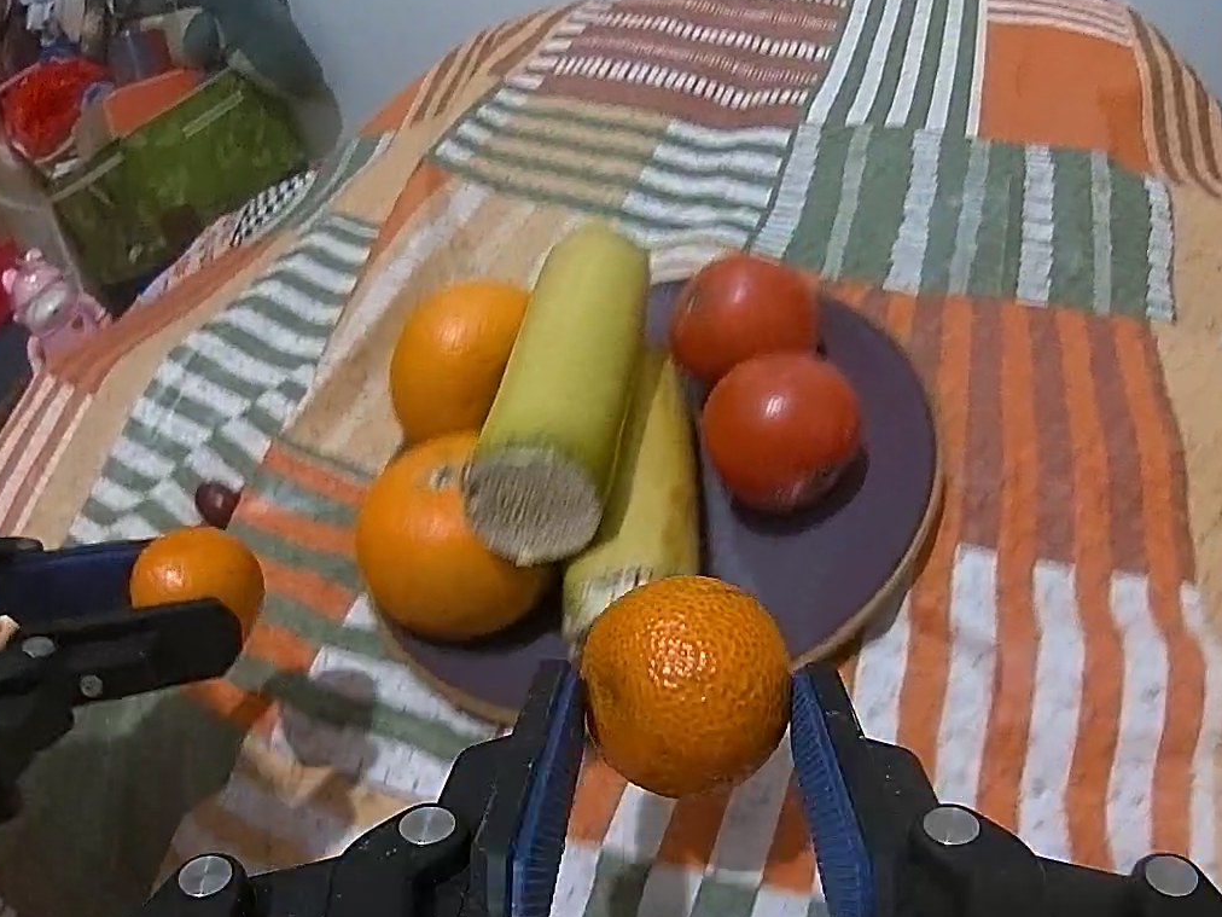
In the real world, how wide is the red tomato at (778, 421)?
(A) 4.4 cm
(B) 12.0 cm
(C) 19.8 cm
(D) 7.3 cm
A
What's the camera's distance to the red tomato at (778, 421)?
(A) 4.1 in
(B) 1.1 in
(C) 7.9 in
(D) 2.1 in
C
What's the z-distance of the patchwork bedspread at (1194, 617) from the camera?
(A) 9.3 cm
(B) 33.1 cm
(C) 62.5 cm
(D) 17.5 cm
D
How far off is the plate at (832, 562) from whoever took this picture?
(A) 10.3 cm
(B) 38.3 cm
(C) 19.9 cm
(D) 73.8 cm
C
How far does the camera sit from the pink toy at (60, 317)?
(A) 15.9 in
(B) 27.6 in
B
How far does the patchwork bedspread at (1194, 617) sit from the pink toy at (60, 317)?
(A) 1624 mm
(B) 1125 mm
B
